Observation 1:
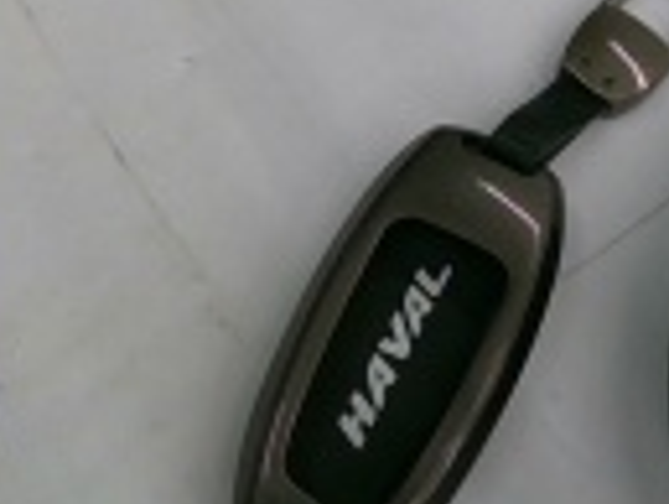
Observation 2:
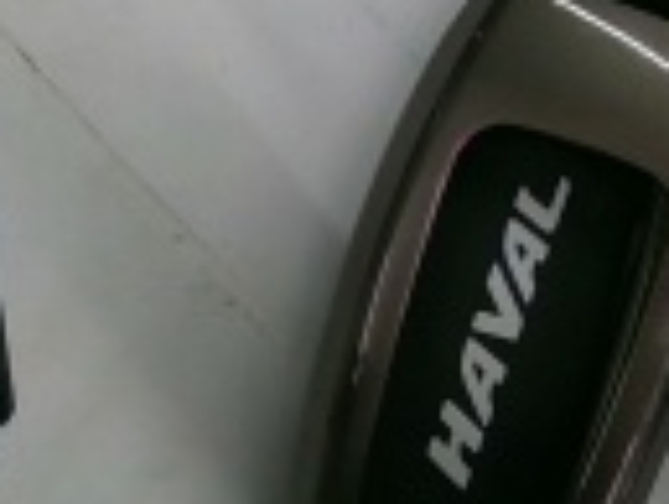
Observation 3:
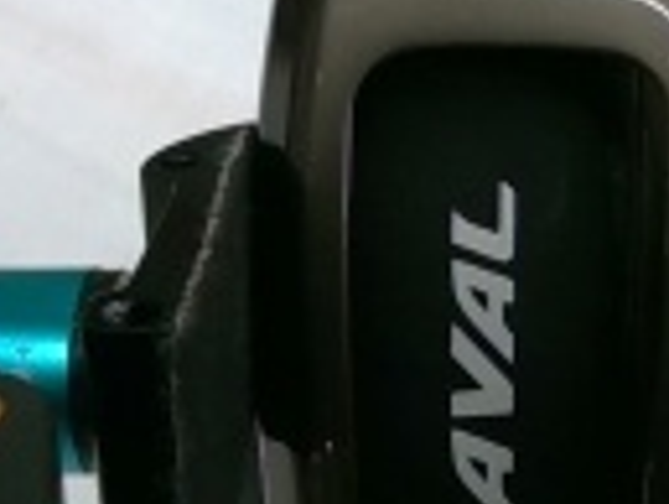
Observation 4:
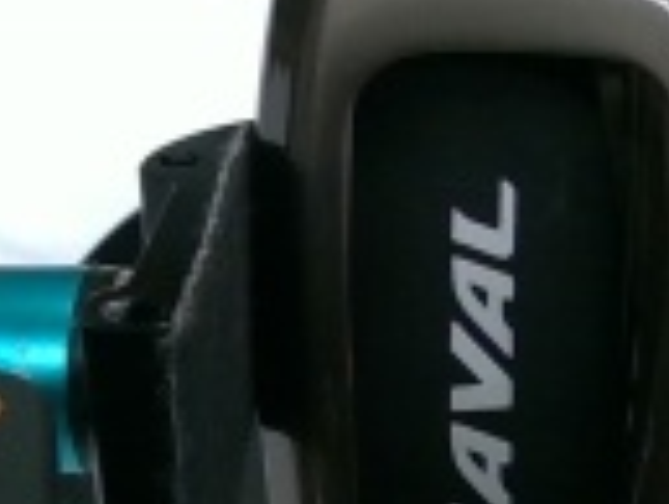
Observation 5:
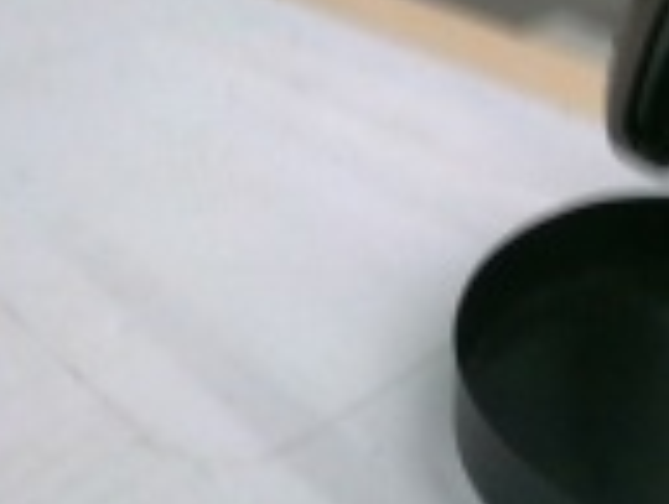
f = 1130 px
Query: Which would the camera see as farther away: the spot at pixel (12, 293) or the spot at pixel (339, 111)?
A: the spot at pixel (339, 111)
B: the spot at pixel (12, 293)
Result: A
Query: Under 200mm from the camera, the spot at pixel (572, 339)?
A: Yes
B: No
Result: B
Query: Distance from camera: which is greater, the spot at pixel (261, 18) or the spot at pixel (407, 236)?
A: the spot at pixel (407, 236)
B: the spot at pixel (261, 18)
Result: B
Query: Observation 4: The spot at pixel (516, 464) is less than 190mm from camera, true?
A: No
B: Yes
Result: B
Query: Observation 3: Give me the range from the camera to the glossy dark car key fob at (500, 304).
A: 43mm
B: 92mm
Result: B
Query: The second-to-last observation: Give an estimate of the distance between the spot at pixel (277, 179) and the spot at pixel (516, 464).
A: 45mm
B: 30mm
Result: B
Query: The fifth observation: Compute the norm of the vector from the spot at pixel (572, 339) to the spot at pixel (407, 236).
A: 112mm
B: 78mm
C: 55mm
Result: B
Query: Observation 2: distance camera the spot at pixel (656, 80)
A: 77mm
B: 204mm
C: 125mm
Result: C
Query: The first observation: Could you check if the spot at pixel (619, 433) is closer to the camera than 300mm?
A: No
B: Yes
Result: B
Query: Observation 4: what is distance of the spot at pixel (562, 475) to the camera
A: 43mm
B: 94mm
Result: B
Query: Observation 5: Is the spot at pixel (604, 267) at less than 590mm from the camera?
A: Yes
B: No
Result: A
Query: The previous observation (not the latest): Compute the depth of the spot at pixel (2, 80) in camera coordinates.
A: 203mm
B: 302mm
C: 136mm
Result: B
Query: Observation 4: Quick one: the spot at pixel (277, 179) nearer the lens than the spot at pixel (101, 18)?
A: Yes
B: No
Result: A
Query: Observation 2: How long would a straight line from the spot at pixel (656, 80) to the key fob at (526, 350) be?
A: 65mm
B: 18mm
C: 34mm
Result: C
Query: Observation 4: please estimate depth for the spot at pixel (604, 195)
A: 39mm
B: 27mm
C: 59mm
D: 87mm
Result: D
